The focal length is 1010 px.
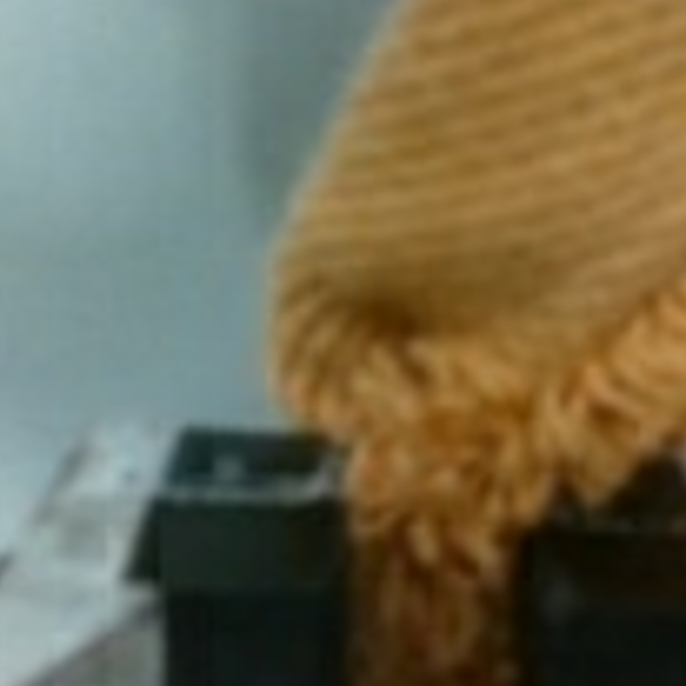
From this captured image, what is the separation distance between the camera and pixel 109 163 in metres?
0.091

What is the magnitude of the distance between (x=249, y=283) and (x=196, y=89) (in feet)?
0.057

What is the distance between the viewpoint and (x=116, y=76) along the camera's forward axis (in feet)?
0.292

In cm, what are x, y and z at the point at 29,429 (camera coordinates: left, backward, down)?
(2.9, -9.5, 0.8)

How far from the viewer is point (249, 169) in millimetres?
91

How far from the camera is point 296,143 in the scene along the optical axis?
3.54 inches

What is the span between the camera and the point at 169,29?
0.289ft

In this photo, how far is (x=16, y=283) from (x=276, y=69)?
1.19 inches

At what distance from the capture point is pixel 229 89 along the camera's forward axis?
3.51 inches

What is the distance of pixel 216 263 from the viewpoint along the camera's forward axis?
0.092 metres

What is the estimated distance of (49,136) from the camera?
0.295ft

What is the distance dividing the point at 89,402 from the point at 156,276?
1.4cm

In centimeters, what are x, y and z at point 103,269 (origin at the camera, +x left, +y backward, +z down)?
(2.2, -9.3, -0.7)

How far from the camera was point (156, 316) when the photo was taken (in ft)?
0.306

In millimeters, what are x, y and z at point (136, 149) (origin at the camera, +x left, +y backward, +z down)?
(18, -90, -17)

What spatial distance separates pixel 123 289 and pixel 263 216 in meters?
0.015
